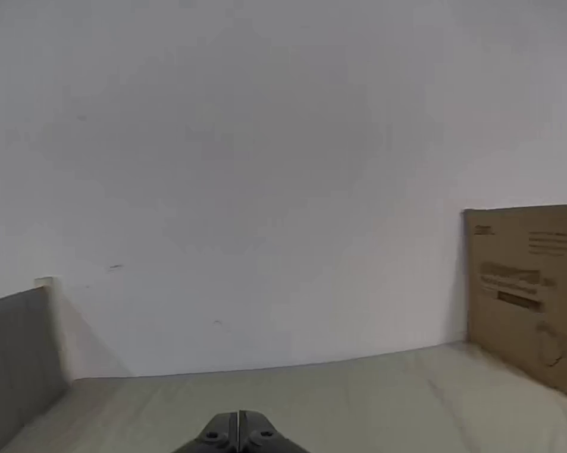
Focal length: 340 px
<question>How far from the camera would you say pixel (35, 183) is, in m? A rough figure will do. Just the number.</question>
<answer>0.98</answer>
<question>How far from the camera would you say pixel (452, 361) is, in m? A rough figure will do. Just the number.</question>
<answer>0.97</answer>
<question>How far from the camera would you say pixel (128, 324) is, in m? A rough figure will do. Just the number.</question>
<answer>1.02</answer>
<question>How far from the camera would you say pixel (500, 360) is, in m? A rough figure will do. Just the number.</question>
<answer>0.91</answer>
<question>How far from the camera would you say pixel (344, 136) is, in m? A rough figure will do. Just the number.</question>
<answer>1.13</answer>
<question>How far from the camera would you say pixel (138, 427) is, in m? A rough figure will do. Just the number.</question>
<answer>0.67</answer>
